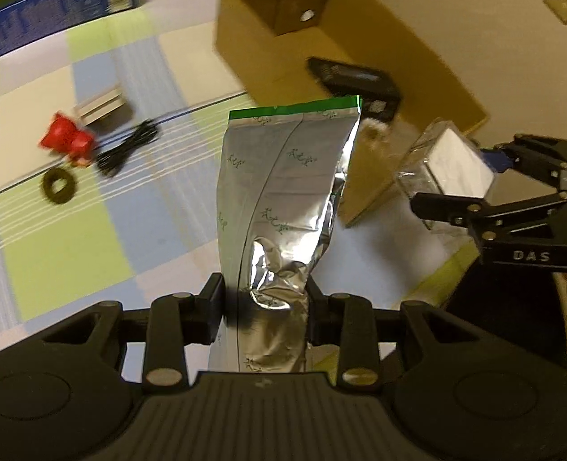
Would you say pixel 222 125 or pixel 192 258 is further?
pixel 222 125

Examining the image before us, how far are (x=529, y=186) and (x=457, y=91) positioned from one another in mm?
547

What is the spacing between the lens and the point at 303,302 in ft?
0.41

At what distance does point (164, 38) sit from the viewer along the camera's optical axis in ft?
1.41

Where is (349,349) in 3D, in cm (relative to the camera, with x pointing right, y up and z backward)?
(1.6, -2.8, -7.5)

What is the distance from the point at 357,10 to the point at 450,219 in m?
0.40

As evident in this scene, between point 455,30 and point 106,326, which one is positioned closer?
point 106,326

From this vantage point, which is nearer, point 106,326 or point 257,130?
point 106,326

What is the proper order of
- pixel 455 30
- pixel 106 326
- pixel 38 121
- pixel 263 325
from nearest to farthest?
pixel 106 326, pixel 263 325, pixel 38 121, pixel 455 30

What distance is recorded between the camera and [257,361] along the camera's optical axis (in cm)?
12.7

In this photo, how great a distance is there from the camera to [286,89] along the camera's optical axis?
1.126ft

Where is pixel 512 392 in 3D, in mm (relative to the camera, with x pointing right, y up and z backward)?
(47, -34, -50)

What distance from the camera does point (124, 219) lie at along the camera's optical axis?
1.101 feet

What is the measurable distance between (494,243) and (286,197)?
12.5 centimetres

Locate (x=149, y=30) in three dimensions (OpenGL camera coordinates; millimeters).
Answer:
(-210, 312, -429)

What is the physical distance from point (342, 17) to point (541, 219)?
0.46 metres

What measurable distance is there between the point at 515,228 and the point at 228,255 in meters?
0.16

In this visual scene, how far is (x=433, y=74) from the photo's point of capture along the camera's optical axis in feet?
1.27

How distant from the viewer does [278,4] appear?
41.2cm

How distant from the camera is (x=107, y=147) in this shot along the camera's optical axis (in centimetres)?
35.6

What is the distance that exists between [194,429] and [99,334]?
0.132 ft

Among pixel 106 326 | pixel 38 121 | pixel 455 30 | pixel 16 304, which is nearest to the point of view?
pixel 106 326

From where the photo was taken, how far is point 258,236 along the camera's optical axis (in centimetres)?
13.4
